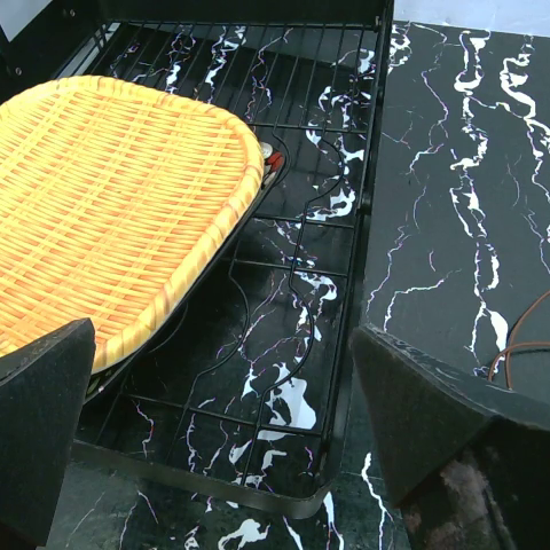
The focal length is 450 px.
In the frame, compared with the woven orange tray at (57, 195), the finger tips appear lower.
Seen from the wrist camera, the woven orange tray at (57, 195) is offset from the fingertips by 4.1 inches to the left.
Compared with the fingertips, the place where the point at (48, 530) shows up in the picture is lower.
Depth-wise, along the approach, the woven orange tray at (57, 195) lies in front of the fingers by 5.2 inches.
